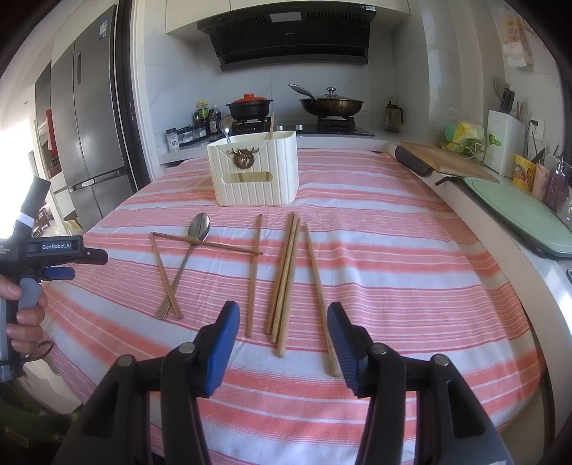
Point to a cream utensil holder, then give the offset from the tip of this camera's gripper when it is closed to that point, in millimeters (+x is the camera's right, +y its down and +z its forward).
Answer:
(255,171), offset (-48, -170, 238)

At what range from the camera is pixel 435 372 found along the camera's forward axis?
0.056m

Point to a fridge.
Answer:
(93,143)

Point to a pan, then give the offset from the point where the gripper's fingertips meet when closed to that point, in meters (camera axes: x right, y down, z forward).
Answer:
[331,104], offset (0.218, -0.676, 0.686)

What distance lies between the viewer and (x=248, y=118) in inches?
38.23

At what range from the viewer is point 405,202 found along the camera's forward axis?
1.265 ft

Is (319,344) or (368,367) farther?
(319,344)

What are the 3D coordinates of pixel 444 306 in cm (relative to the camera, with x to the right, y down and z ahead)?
(17.8, 6.5, 18.7)

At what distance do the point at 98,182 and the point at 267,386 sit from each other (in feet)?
4.709

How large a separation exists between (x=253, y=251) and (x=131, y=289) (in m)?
0.181

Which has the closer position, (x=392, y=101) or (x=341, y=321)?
(x=341, y=321)

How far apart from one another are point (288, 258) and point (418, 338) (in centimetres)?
17.7

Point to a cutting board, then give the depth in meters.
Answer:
(447, 161), 0.421 meters

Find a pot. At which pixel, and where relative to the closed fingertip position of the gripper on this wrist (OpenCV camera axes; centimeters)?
(250, 107), offset (-15.6, -72.6, 79.3)

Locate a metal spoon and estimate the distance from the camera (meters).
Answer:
[200, 226], 0.330 meters

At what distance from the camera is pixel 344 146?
0.762m

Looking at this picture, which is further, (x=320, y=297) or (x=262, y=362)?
(x=320, y=297)

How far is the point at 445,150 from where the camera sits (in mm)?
553

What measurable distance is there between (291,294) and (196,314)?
10.2 centimetres

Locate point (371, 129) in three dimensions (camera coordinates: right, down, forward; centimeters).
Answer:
(52.5, -69.3, 108.6)

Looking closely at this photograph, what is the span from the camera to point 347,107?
835 millimetres

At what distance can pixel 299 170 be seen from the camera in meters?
0.568

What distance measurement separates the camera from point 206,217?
34.3 cm
